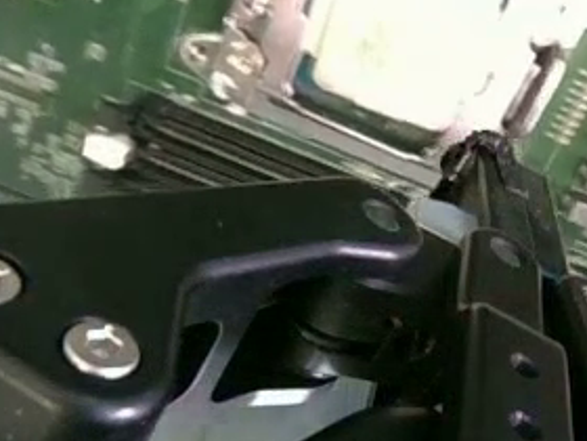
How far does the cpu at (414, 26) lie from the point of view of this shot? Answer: 21.0 cm
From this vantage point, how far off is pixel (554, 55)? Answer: 21.3 cm
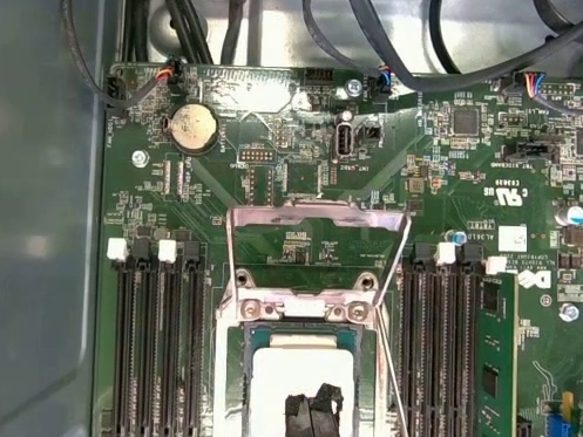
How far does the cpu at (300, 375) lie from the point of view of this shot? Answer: 19.6 cm
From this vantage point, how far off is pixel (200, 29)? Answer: 22.3 cm
